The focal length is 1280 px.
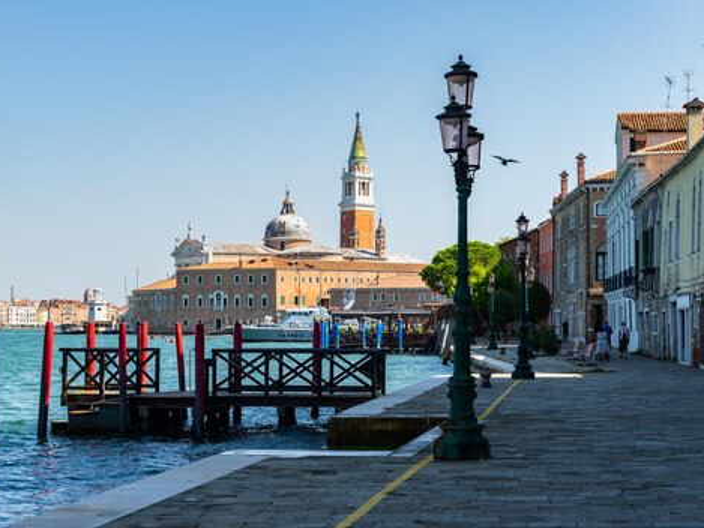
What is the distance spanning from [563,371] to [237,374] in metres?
10.9

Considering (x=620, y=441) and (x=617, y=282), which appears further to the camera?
(x=617, y=282)

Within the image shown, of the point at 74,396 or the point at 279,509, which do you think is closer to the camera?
the point at 279,509

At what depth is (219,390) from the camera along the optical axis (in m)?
34.6

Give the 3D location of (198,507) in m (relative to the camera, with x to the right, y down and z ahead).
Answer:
(-1.27, 2.02, 10.60)

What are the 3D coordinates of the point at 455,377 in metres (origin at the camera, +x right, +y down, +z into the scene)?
(1.20, 1.31, 14.76)

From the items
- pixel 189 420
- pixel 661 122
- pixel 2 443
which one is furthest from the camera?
pixel 661 122

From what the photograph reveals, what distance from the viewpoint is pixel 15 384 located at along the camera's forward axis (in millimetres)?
61500

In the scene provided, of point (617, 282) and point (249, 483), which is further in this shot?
point (617, 282)

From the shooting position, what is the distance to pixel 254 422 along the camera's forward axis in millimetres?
37003

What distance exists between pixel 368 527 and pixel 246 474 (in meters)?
3.55

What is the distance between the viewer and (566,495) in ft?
36.6

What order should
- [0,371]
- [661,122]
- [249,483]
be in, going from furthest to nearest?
1. [0,371]
2. [661,122]
3. [249,483]

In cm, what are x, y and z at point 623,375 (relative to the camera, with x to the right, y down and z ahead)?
(763, 314, 3590)

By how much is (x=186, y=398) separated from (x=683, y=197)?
19301 millimetres

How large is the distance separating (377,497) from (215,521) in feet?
5.94

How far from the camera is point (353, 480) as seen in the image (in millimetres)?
12386

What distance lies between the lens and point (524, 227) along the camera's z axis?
124ft

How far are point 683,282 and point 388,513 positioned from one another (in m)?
34.8

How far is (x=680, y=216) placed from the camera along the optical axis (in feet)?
144

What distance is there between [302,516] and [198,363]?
2239 cm

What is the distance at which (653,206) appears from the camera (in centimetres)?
4981

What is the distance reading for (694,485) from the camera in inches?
466
